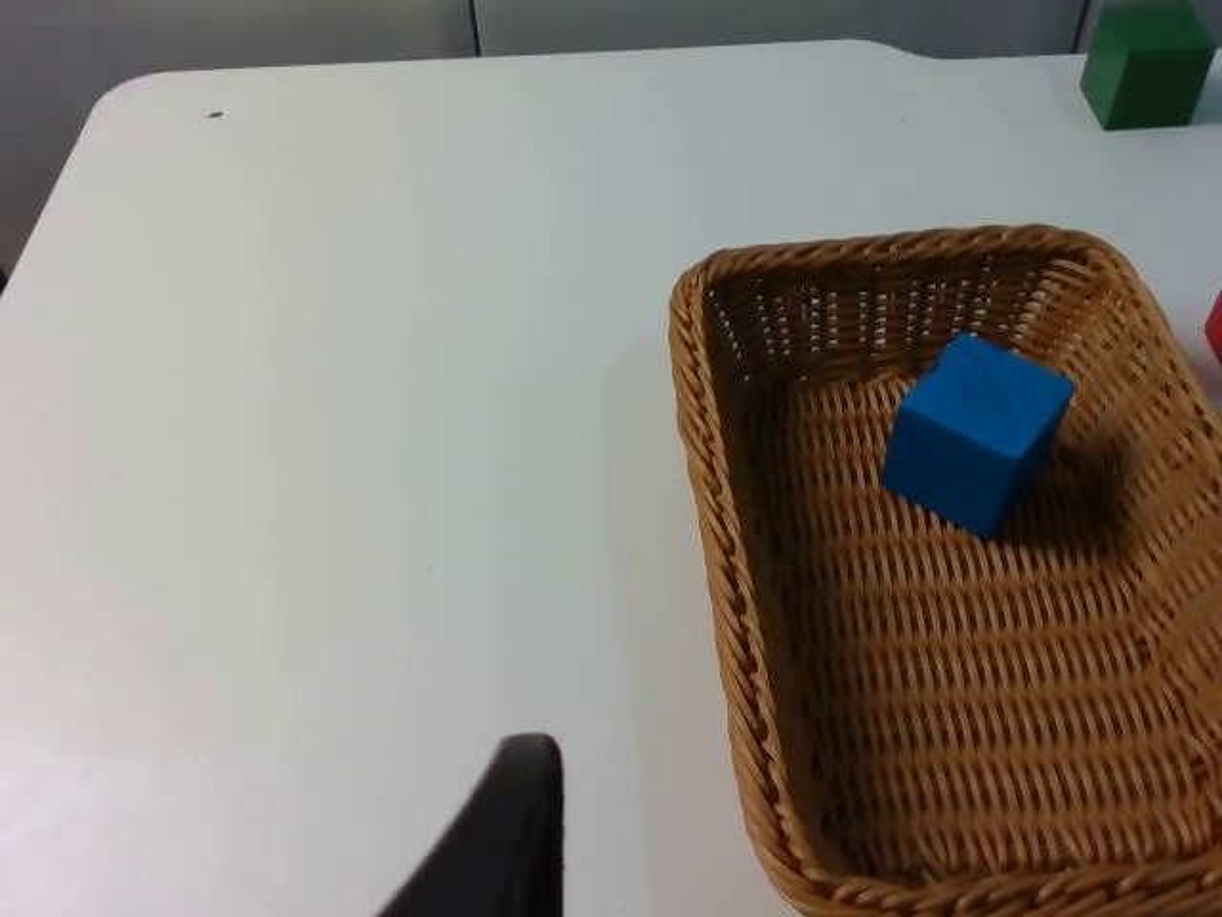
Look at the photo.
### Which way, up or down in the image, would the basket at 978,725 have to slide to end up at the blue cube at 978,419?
Up.

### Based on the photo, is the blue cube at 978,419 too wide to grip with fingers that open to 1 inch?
Yes.

